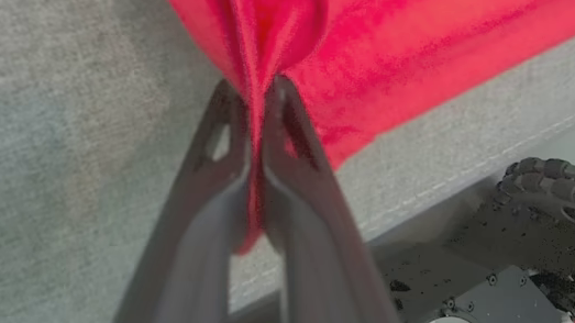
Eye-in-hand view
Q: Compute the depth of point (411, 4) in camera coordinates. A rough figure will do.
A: 14 centimetres
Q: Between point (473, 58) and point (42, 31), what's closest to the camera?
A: point (42, 31)
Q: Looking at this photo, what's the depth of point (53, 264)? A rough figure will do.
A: 12 centimetres
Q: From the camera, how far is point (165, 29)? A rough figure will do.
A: 12 centimetres
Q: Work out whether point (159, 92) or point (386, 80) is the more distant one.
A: point (386, 80)
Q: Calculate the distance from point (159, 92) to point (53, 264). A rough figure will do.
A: 5 centimetres
